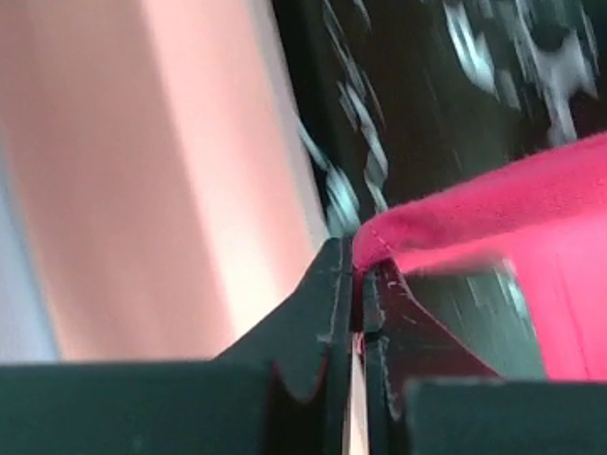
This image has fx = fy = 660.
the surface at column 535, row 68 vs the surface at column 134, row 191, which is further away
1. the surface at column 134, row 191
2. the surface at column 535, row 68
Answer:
1
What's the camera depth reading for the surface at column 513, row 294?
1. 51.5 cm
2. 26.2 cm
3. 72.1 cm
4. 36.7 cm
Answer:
2
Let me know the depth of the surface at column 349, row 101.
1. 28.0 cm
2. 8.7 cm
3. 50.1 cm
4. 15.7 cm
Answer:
1
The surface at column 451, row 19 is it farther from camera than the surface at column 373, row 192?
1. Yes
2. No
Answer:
2
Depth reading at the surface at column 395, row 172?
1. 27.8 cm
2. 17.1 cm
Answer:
1
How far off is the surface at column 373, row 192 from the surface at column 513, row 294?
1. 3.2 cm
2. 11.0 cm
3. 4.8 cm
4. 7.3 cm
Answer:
4
